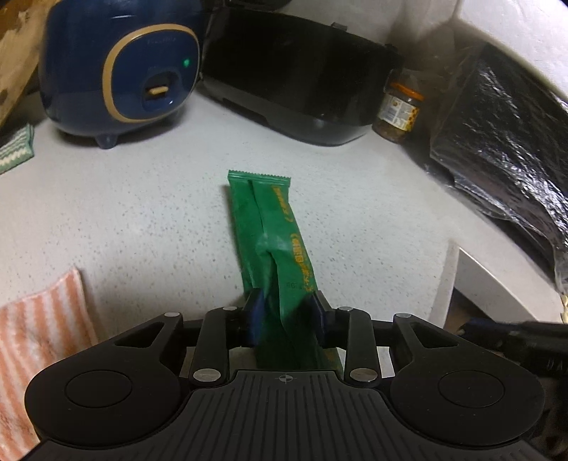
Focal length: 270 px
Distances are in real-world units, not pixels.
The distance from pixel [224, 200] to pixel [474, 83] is 41.4 cm.
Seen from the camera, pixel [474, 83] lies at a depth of 29.0 cm.
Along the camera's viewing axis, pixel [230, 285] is 17.7 cm out.
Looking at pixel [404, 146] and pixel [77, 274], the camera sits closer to pixel [77, 274].
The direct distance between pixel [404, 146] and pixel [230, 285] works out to 46.9 cm.
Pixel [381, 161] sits 39.6 cm from the camera.
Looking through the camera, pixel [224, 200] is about 23.8 cm away.
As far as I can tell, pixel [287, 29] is 26.9 cm from the camera.
